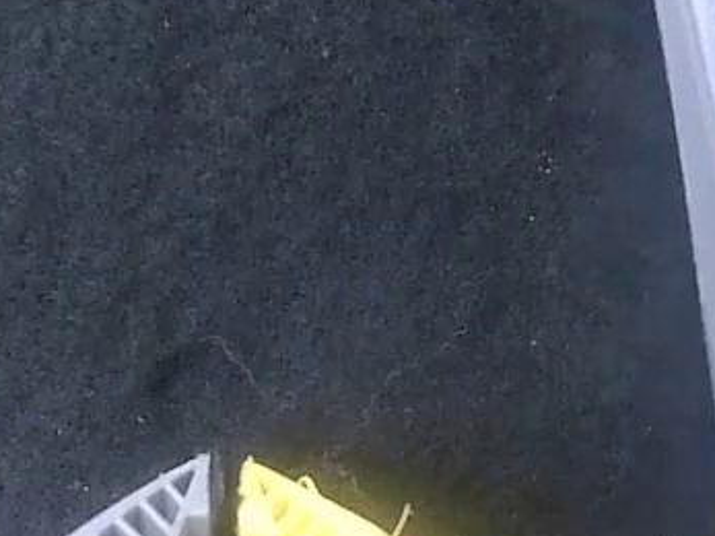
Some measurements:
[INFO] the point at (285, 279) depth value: 5.3 inches
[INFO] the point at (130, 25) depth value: 5.5 inches
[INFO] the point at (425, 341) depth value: 5.3 inches
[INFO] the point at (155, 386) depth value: 5.2 inches
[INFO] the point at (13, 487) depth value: 5.1 inches
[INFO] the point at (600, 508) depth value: 5.2 inches
